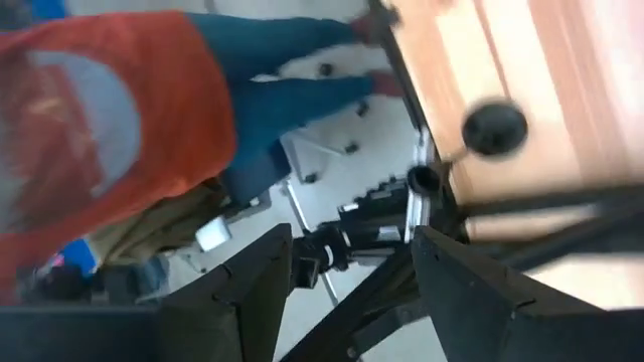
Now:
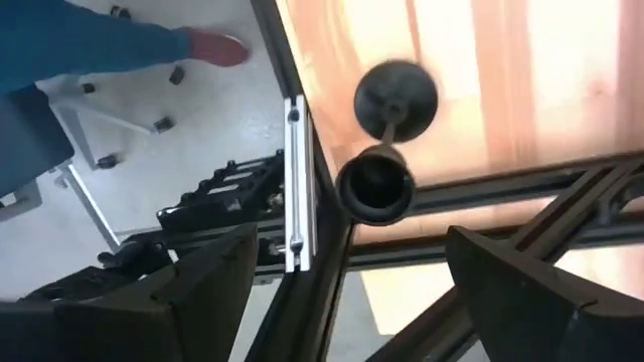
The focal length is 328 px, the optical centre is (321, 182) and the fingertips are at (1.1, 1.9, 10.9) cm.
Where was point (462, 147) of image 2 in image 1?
[555, 161]
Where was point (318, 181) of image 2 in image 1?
[442, 190]
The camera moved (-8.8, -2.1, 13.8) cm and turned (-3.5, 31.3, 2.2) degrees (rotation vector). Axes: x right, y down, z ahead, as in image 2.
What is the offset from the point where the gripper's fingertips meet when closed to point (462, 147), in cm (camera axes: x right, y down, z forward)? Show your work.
In image 1: (555, 161)
Lens distortion: small
With the camera's turn undone = (555, 161) rotated by (3.5, -31.3, -2.2) degrees = (345, 142)
Shift in x = 345 - 462 = -117 px
Pixels from centre = 345 - 321 = 24 px
Depth = (focal length · move right - pixels from centre · move ahead) / shift = (328 · (-8.8) - 24 · 13.8) / (-117) = (-2886.4 - 331.2) / (-117) = -3217.6 / (-117) = 27.5 cm
Right of the camera = (x - centre x) · depth / focal length = (462 - 321) · 27.5 / 328 = 11.8 cm
Down from the camera = (y - centre y) · depth / focal length = (147 - 182) · 27.5 / 328 = -2.9 cm
From the fingertips = (right, down, depth) - fingertips = (11.8, -2.9, 27.5) - (1.1, 1.9, 10.9) = (10.7, -4.8, 16.6) cm
Is that point where the fingertips would close? no
